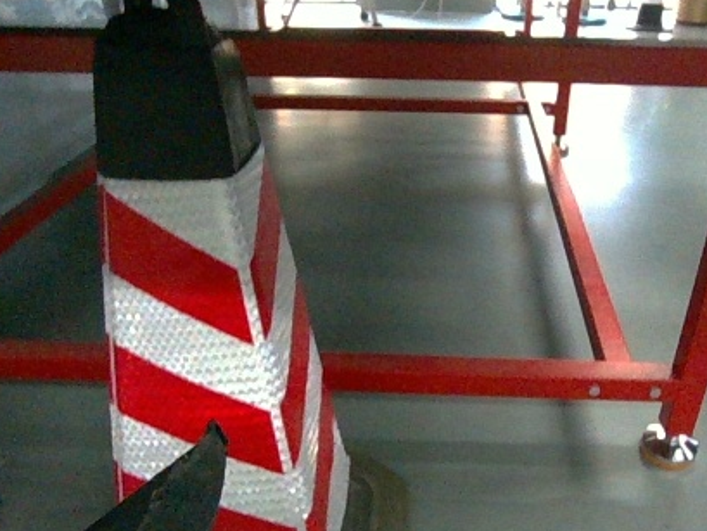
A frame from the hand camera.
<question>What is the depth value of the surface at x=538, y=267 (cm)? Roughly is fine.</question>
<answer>138</answer>
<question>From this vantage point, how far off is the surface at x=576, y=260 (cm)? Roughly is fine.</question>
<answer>111</answer>
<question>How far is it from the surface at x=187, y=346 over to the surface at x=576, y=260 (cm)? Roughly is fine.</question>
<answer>74</answer>
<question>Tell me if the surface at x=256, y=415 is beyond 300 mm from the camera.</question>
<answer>yes</answer>
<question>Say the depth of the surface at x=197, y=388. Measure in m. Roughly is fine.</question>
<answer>0.58</answer>
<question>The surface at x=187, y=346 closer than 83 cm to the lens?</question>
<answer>yes</answer>
